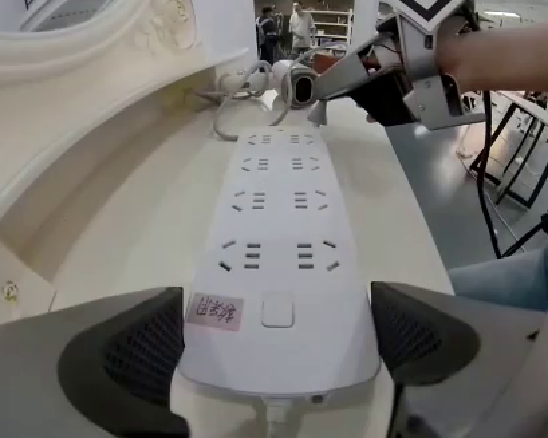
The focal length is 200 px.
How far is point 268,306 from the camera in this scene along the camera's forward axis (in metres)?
0.098

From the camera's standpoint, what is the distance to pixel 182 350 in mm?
87

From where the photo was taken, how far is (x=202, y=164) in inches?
8.85

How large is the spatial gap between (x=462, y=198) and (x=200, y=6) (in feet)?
6.297

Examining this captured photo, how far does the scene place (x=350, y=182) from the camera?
0.643 feet

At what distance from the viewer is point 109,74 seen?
20.0 cm

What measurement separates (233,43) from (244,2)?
0.300 meters

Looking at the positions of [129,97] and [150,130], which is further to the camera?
[150,130]

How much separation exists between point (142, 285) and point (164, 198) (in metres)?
0.090

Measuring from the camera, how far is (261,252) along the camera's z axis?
11.1 cm

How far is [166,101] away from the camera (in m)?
0.316

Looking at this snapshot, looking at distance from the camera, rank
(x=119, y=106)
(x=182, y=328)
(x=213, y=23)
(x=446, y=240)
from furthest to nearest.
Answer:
(x=446, y=240) → (x=213, y=23) → (x=119, y=106) → (x=182, y=328)

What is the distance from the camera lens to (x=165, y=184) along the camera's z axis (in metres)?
0.205

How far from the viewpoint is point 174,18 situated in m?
0.264

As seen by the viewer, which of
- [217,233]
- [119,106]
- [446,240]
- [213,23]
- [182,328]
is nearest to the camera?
[182,328]

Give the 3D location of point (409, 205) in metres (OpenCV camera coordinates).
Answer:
(0.131, -0.009, 0.174)

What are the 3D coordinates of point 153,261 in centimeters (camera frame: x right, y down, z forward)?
(-9.4, 3.6, 14.8)

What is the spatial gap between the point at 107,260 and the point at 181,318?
11.2cm

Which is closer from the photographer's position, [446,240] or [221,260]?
[221,260]

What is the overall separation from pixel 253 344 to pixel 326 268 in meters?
0.052

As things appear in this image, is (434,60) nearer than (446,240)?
Yes

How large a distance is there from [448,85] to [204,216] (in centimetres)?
25.9

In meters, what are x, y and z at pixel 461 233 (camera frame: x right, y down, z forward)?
(1.204, 0.144, 1.032)
